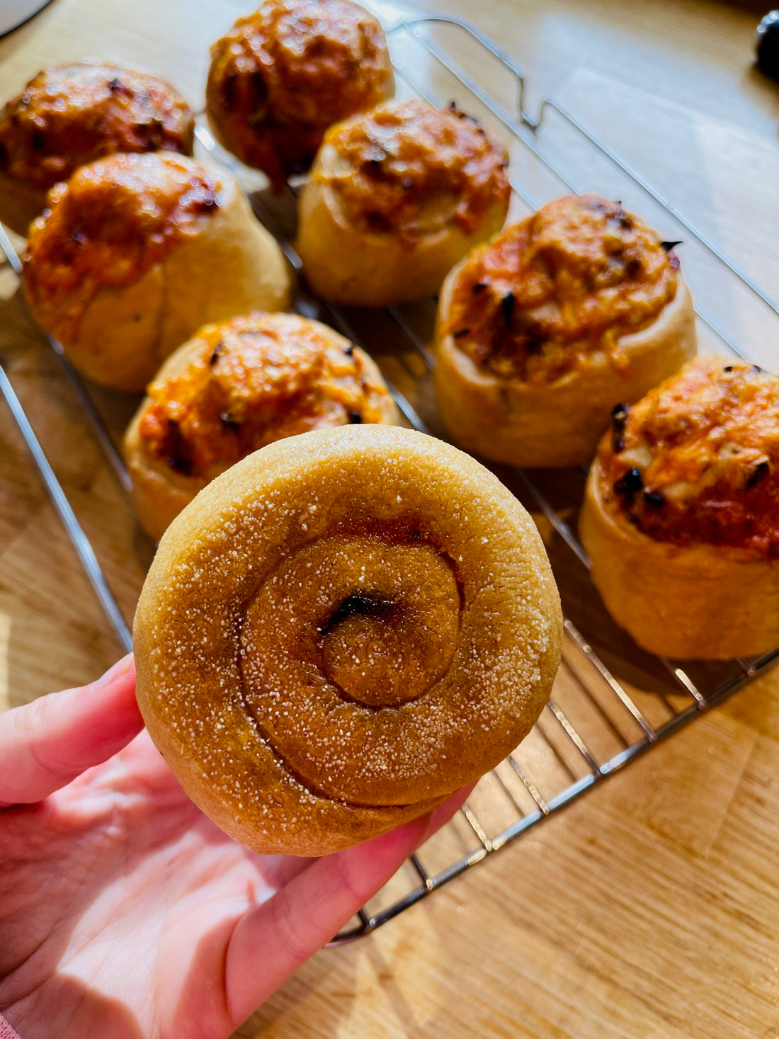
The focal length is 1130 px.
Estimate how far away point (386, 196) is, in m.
0.340
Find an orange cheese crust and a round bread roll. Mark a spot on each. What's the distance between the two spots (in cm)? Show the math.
Orange cheese crust: at (258, 391), depth ≈ 29.6 cm
Round bread roll: at (343, 637), depth ≈ 21.6 cm
Difference across the image ≈ 6.2 cm
Depth difference = 29.6 − 21.6 = 8.0 cm
Total distance = √(difference across the image² + depth difference²) = √(6.2² + 8.0²) = 10.1 cm
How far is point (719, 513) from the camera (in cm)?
27.7
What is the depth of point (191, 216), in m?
0.330
